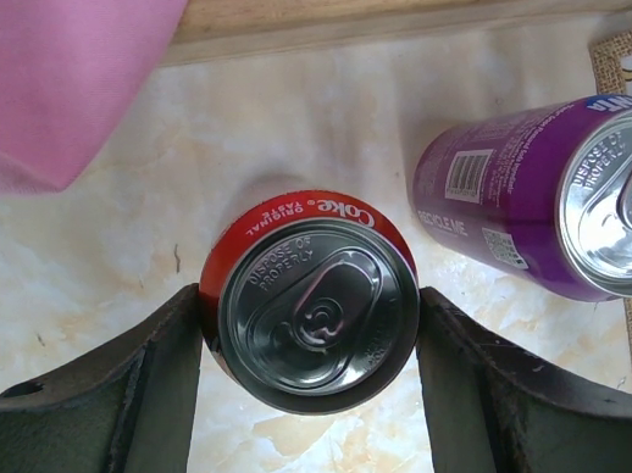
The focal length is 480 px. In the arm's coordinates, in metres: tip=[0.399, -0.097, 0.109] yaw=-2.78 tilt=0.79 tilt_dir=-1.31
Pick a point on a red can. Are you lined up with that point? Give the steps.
Red can: pixel (310, 300)
Where the gripper would land if lowered straight down: (312, 300)
Error right in the image ≈ -0.002 m
Error up in the image ≈ 0.005 m
Image right, in the arm's axes = (cos(yaw), sin(yaw)) = (cos(-2.78), sin(-2.78)) = (-0.935, -0.354)
Image up, in the arm's axes = (-sin(yaw), cos(yaw)) = (0.354, -0.935)
Move = error right × image right + error up × image up = -0.002 × (-0.935, -0.354) + 0.005 × (0.354, -0.935) = (0.004, -0.004) m
New position = tip + move = (0.399, -0.097) + (0.004, -0.004) = (0.403, -0.101) m
Length of the move = √(0.004² + (-0.004)²) = 0.006 m
Lined up (within 0.02 m)? 0.006 < 0.02, so yes
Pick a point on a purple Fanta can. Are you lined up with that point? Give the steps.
Purple Fanta can: pixel (570, 195)
Where the gripper would land if lowered straight down: (312, 300)
Error right in the image ≈ 0.070 m
Error up in the image ≈ 0.032 m
Image right, in the arm's axes = (cos(yaw), sin(yaw)) = (cos(-2.78), sin(-2.78)) = (-0.935, -0.354)
Image up, in the arm's axes = (-sin(yaw), cos(yaw)) = (0.354, -0.935)
Move = error right × image right + error up × image up = 0.070 × (-0.935, -0.354) + 0.032 × (0.354, -0.935) = (-0.054, -0.055) m
New position = tip + move = (0.399, -0.097) + (-0.054, -0.055) = (0.345, -0.152) m
Length of the move = √((-0.054)² + (-0.055)²) = 0.077 m
Lined up (within 0.02 m)? 0.077 ≥ 0.02, so no
